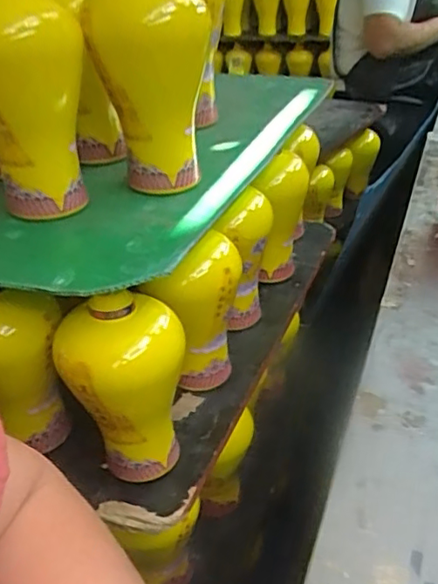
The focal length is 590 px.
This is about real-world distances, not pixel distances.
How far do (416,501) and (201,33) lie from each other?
38.7 centimetres

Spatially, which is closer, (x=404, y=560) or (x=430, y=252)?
(x=404, y=560)

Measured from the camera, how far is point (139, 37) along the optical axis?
0.49 m

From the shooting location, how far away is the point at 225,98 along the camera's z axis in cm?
73.1

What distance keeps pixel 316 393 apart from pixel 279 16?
2.832 ft

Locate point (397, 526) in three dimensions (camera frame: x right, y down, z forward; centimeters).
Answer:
(13.0, 17.0, 41.3)

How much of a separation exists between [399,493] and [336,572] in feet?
0.28

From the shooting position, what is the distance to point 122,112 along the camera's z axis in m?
0.53

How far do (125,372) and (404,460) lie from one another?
0.24 m

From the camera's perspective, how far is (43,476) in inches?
13.60

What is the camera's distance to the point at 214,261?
584mm

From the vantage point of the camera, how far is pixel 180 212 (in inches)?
20.95

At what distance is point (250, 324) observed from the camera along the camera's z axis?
75.9 centimetres

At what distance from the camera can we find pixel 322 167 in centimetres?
115.7

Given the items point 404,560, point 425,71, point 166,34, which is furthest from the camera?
point 425,71

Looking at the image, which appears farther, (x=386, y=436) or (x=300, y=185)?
(x=300, y=185)

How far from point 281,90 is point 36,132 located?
0.34 metres

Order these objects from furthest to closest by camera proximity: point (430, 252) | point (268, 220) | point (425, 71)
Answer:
1. point (425, 71)
2. point (430, 252)
3. point (268, 220)

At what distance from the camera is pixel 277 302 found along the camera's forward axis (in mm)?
797

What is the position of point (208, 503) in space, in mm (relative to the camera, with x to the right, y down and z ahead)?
(-14, 287, 787)

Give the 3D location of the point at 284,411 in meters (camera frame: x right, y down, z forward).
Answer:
(0.107, 0.195, 0.950)

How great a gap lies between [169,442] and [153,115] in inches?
11.59

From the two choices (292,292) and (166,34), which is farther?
(292,292)
